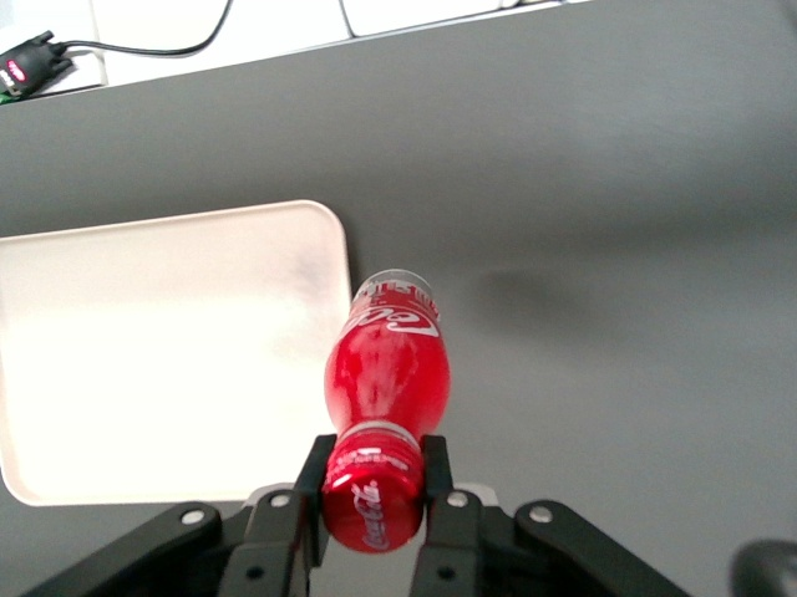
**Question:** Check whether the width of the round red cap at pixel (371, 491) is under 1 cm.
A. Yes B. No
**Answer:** B

